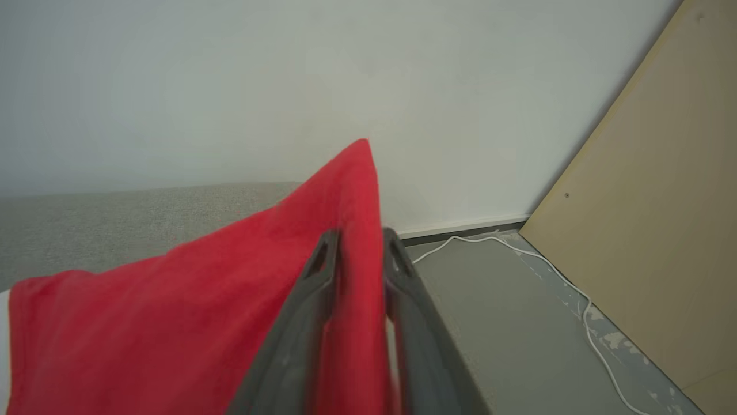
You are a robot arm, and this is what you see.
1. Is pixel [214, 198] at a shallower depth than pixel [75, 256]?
No
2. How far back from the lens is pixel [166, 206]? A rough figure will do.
Approx. 27 centimetres
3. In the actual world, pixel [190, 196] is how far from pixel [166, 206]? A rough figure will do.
Approx. 3 centimetres
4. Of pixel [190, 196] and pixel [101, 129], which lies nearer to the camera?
Pixel [190, 196]
